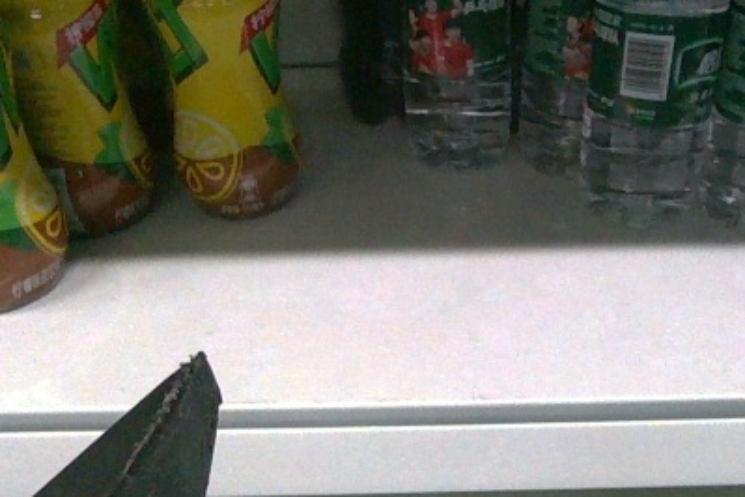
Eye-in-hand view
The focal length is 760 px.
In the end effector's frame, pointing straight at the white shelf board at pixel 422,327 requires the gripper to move down.
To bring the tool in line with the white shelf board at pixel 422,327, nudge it left.
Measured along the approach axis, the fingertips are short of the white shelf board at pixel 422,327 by 190 millimetres.
